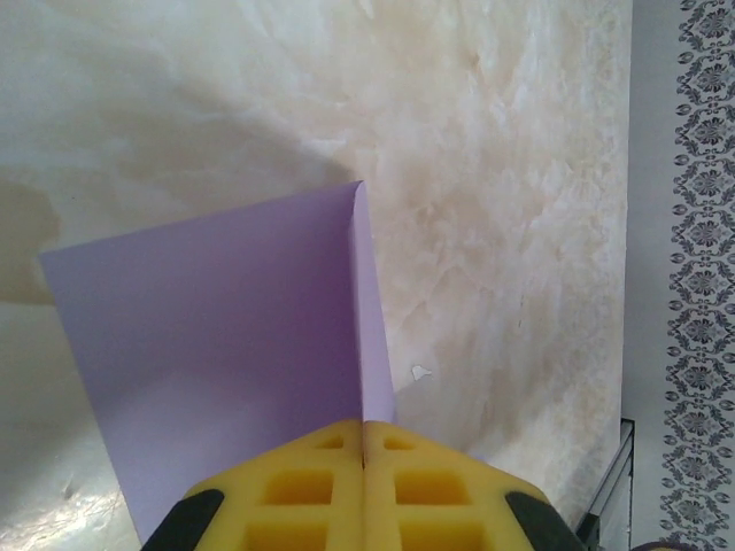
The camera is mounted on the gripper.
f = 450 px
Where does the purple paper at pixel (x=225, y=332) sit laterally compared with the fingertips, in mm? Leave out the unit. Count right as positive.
-37

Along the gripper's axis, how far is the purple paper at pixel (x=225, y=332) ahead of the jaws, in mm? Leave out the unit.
33

